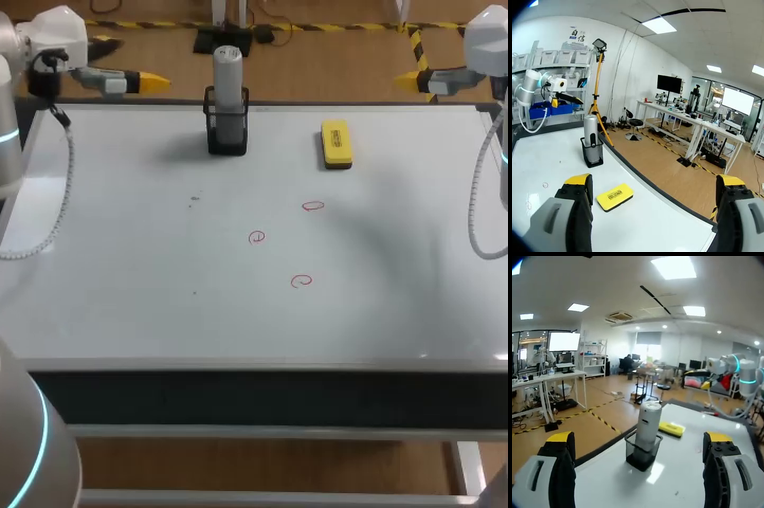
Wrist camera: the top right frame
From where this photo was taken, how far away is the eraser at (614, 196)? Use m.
0.26
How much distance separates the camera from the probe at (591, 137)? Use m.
0.36
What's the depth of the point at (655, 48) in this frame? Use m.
2.93
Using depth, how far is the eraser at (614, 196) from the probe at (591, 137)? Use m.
0.21
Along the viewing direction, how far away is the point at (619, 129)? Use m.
2.74
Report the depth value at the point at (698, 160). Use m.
1.82
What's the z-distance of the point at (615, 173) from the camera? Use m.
0.38
